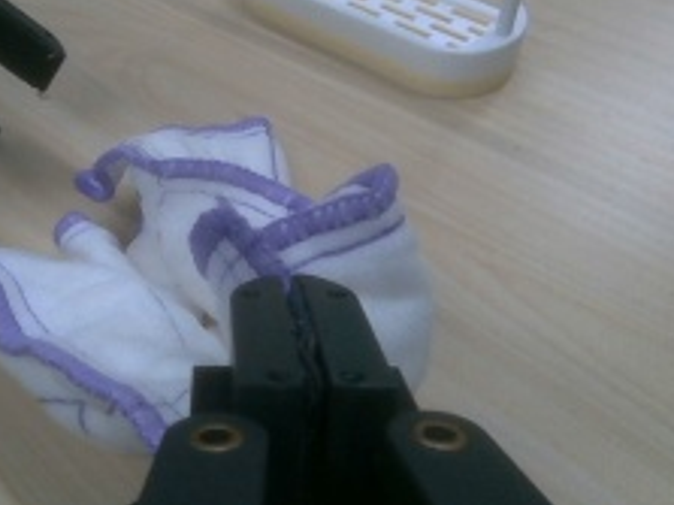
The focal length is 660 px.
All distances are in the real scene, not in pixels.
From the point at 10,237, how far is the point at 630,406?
0.804 ft

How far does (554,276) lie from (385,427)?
0.206 metres

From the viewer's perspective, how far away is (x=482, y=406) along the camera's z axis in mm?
227

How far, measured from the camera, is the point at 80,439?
0.210 metres

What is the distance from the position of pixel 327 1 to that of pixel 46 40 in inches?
5.84

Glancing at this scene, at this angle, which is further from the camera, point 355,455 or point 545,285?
point 545,285

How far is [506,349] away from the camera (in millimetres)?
242

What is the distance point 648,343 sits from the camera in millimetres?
247

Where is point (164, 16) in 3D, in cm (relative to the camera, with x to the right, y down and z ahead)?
(-10.1, -13.8, 38.0)

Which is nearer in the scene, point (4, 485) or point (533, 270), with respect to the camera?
point (4, 485)

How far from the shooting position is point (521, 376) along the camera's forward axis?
23.5 centimetres

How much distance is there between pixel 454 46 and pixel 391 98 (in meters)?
0.041

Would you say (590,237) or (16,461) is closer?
(16,461)

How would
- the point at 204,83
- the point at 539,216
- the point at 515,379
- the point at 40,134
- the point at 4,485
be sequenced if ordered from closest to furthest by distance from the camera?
the point at 4,485, the point at 515,379, the point at 539,216, the point at 40,134, the point at 204,83

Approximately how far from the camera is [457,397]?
22.9cm

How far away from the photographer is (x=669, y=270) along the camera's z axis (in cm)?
26.8

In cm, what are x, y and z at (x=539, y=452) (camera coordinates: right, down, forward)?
(6.3, 6.3, 21.8)

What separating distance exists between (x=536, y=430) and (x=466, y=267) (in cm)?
6.9

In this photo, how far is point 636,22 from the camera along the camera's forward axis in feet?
1.242

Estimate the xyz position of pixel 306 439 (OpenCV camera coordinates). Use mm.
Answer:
(-4, 23, 80)

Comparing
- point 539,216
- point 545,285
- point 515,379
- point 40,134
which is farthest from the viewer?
point 40,134

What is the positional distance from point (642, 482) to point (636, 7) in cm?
27.4

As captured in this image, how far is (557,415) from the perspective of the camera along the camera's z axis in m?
0.227
